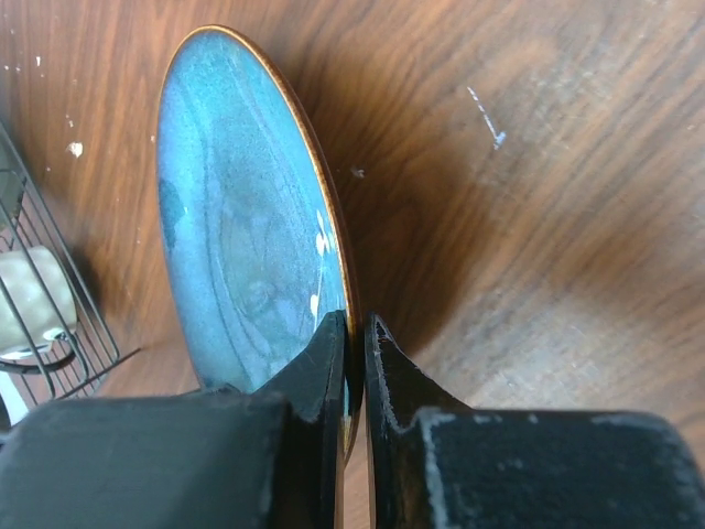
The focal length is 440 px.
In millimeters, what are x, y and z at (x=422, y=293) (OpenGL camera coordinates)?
(27, -10, -192)

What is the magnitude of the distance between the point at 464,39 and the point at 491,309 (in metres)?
0.10

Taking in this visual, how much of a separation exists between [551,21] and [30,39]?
0.41m

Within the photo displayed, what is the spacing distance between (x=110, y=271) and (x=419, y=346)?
31.3 centimetres

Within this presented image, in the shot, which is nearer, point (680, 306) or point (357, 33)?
point (680, 306)

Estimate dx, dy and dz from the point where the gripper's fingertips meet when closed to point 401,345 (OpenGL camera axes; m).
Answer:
(0.021, -0.018, -0.058)

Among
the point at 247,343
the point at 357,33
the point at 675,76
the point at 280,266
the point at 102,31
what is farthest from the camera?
the point at 102,31

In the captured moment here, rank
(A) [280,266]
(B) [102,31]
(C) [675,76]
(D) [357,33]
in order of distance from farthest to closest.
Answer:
(B) [102,31] → (A) [280,266] → (D) [357,33] → (C) [675,76]

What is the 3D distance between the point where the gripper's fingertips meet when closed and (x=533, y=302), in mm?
68

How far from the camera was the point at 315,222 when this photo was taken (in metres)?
0.18

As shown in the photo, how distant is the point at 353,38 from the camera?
0.18m

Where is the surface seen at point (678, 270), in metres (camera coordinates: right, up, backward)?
(0.098, 0.000, -0.133)

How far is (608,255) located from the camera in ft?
0.47

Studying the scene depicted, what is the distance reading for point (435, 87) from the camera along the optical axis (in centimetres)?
16.2

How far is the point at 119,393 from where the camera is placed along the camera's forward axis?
0.46 m

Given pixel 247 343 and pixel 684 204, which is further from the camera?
pixel 247 343

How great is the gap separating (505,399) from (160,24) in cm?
27.1

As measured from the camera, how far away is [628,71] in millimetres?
126

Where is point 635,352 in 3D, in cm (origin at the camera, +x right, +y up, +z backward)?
(9.4, -2.8, -14.7)

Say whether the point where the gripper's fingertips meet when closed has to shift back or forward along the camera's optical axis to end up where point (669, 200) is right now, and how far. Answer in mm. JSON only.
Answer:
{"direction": "back", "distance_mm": 20}

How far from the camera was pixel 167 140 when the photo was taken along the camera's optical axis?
0.24 metres

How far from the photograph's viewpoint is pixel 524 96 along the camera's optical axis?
0.474ft

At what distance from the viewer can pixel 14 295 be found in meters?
0.36

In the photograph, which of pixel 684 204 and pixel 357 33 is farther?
pixel 357 33

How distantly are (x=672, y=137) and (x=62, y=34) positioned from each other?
0.39 meters

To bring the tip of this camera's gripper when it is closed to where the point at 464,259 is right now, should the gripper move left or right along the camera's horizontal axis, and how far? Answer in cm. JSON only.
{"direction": "right", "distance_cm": 4.3}

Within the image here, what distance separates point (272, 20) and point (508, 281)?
0.16 metres
